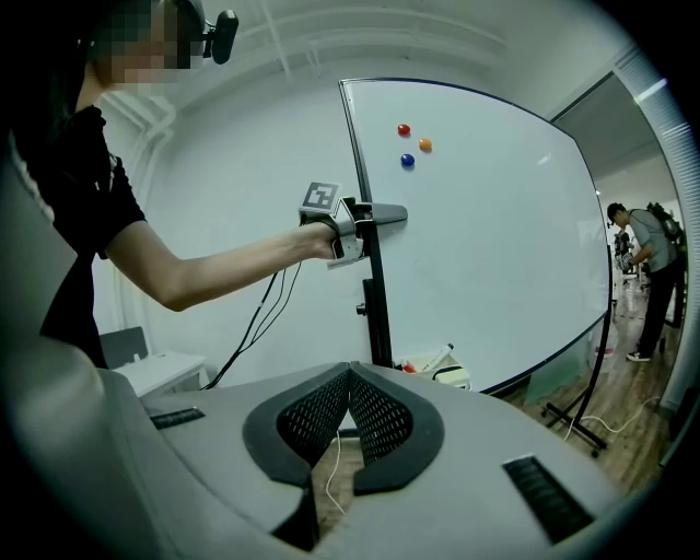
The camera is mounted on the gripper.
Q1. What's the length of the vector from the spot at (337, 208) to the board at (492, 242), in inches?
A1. 13.2 in.

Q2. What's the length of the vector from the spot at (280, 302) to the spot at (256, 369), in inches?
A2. 17.2 in.

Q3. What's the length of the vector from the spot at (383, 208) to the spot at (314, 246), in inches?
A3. 5.2 in.

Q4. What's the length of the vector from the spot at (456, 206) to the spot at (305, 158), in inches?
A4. 37.6 in.

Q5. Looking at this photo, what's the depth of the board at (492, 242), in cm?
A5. 29.3 cm.

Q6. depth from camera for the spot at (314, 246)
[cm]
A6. 26.2 cm.

